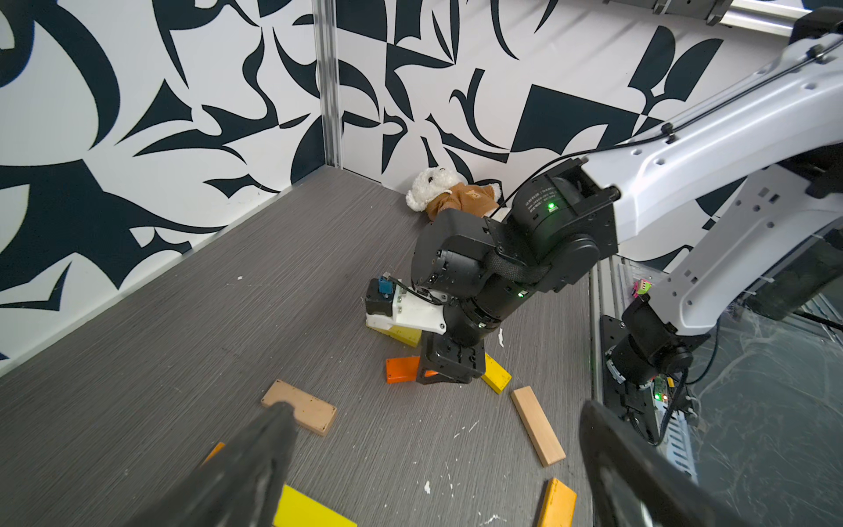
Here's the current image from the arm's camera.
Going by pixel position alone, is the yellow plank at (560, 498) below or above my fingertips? Below.
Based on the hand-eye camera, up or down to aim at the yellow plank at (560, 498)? Down.
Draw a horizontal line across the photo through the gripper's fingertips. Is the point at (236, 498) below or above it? Below.
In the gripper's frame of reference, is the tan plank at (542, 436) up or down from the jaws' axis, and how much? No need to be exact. 29cm down.
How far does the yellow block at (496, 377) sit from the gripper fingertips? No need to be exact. ~38cm.
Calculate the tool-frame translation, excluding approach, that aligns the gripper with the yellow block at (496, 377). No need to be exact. 10cm right, then 27cm down.
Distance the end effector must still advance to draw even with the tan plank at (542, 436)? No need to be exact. ~18cm.
